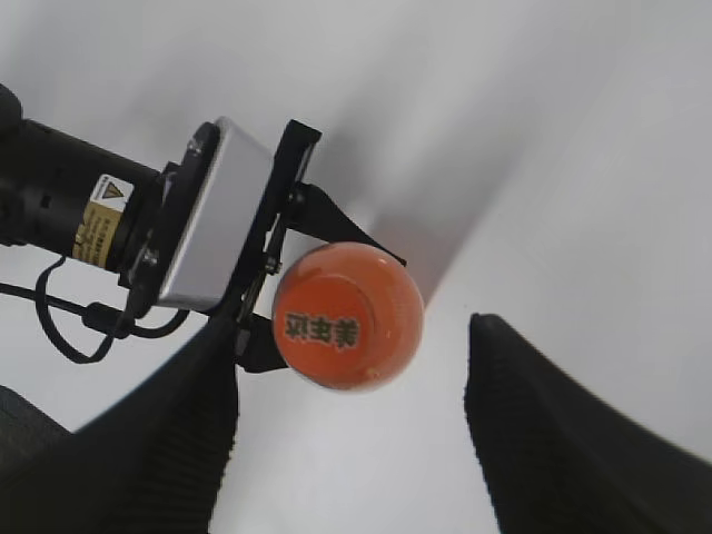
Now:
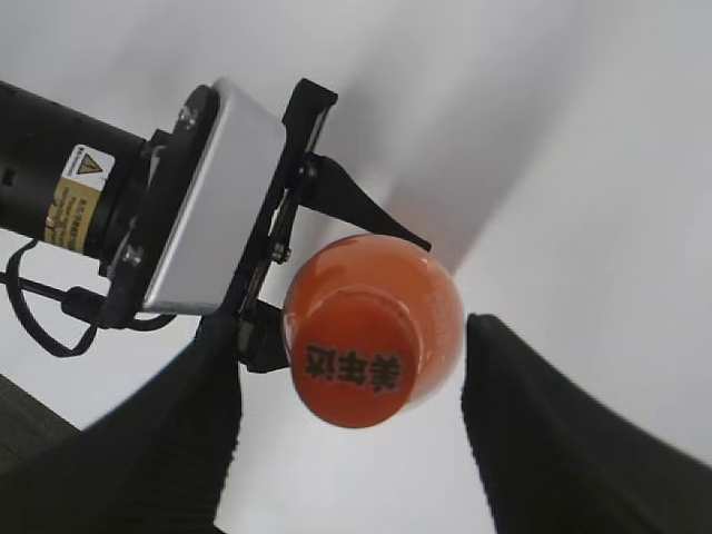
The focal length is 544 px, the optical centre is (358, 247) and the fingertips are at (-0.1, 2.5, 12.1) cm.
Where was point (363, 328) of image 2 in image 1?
[330, 298]
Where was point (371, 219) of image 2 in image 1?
[348, 235]
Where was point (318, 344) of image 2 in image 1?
[295, 312]
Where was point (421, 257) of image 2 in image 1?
[387, 255]
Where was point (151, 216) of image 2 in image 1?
[165, 226]
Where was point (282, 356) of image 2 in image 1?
[274, 357]
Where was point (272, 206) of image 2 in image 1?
[264, 227]
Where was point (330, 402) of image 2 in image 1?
[306, 354]
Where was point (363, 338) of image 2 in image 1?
[329, 306]
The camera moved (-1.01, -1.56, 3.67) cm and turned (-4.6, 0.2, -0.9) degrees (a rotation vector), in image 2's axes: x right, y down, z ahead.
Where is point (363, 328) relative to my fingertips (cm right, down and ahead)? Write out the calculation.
Same point in image 1: (330, 298)
Lens distortion: small
Without the rotation = (330, 298) rotated by (4.6, -0.2, 0.9) degrees = (328, 254)
Parallax in y = 254 - 328 = -74 px
Pixels from centre = 254 - 247 = 7 px
Depth = (focal length * move down - pixels from centre * move ahead) / parallax = (544 * (-1.56) - 7 * 3.67) / (-74) = (-848.64 - 25.69) / (-74) = -874.33 / (-74) = 11.8 cm
Right of the camera = (x - centre x) * depth / focal length = (363 - 358) * 11.8 / 544 = 0.1 cm
Down from the camera = (y - centre y) * depth / focal length = (328 - 247) * 11.8 / 544 = 1.8 cm
Offset = (right, down, depth) - fingertips = (0.1, 1.8, 11.8) - (-0.1, 2.5, 12.1) = (0.2, -0.7, -0.3) cm
Is that point where the fingertips would close? yes
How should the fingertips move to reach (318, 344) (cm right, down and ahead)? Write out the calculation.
Same point in image 1: (295, 312)
Lens distortion: small
Without the rotation = (295, 312) rotated by (4.6, -0.2, 0.9) degrees = (293, 267)
Parallax in y = 267 - 344 = -77 px
Pixels from centre = 267 - 247 = 20 px
Depth = (focal length * move down - pixels from centre * move ahead) / parallax = (544 * (-1.56) - 20 * 3.67) / (-77) = (-848.64 - 73.4) / (-77) = -922.04 / (-77) = 12.0 cm
Right of the camera = (x - centre x) * depth / focal length = (318 - 358) * 12.0 / 544 = -0.9 cm
Down from the camera = (y - centre y) * depth / focal length = (344 - 247) * 12.0 / 544 = 2.1 cm
Offset = (right, down, depth) - fingertips = (-0.9, 2.1, 12.0) - (-0.1, 2.5, 12.1) = (-0.8, -0.4, -0.1) cm
Is that point where the fingertips would close? yes
